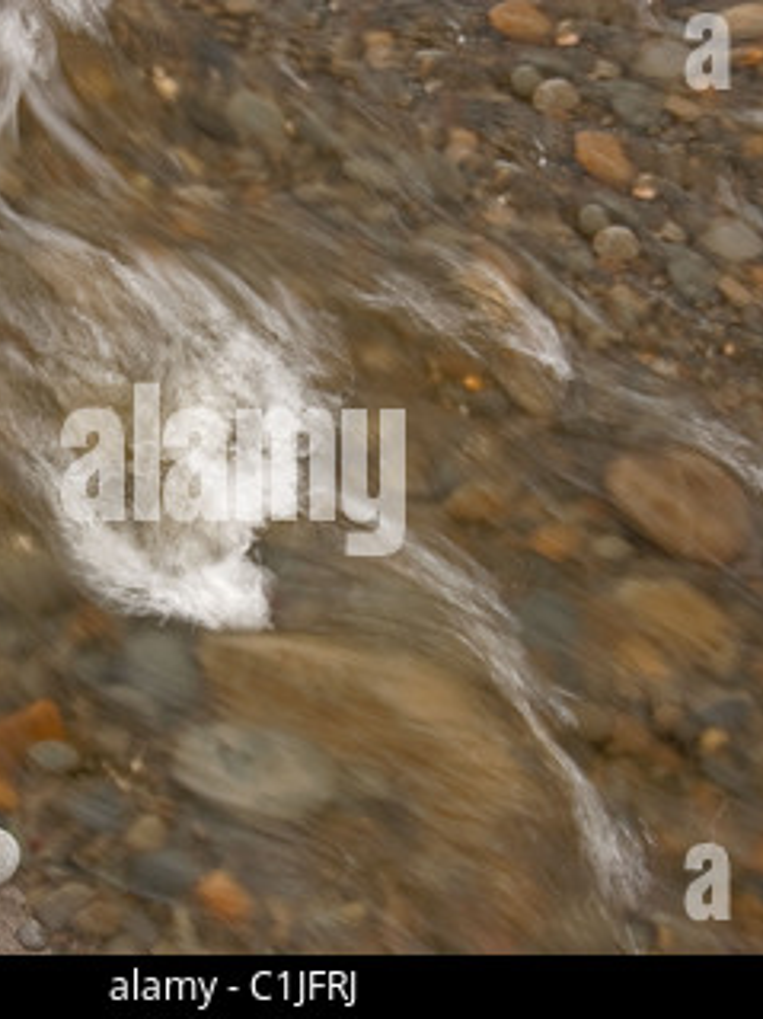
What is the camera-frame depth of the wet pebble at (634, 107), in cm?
385.9
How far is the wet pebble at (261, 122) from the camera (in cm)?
365.4
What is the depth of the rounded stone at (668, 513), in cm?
310.2
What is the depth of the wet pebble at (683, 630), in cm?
294.5
